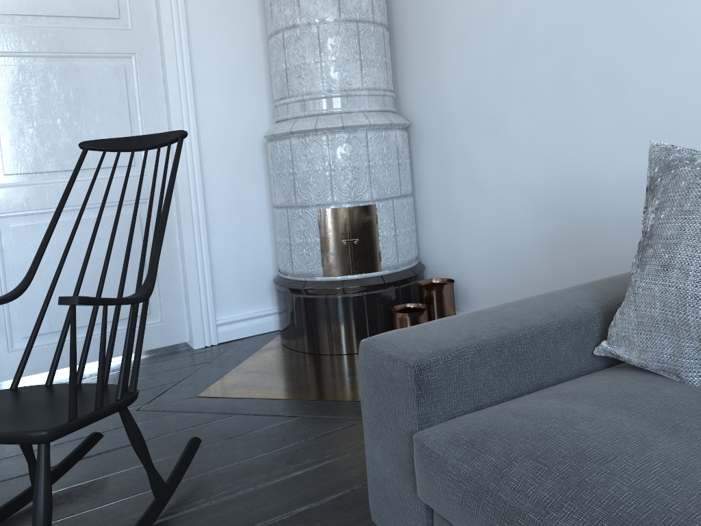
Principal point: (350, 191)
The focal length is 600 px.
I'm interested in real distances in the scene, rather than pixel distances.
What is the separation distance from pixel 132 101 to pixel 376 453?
2279 mm

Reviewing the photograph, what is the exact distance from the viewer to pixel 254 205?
3.20 metres

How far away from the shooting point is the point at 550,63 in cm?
222

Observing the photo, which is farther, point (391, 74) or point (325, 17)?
point (391, 74)

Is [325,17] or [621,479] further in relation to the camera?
[325,17]

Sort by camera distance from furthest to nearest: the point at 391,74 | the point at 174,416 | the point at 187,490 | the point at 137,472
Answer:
1. the point at 391,74
2. the point at 174,416
3. the point at 137,472
4. the point at 187,490

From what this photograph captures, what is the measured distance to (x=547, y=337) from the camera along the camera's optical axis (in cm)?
125

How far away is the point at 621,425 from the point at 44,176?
2.63 meters

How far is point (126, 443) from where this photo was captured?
1.99 m

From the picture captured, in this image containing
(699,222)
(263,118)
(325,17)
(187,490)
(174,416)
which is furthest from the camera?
(263,118)

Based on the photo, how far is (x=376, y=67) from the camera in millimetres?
2830

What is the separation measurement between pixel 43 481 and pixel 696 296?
4.17 ft

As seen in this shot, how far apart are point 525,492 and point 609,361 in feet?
1.87

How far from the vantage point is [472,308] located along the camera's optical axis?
2.76 m

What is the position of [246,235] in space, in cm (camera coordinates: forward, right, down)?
(318, -55, 24)

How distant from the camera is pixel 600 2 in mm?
2013

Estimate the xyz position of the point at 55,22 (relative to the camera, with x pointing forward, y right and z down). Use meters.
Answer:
(2.81, -1.37, -0.78)

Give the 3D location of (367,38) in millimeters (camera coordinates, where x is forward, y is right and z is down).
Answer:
(2796, 78, -707)

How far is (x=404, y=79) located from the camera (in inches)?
120

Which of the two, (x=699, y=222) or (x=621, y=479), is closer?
(x=621, y=479)

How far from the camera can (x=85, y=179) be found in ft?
9.38

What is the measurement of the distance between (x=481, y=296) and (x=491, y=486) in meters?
1.82

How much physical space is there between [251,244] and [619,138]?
6.26ft
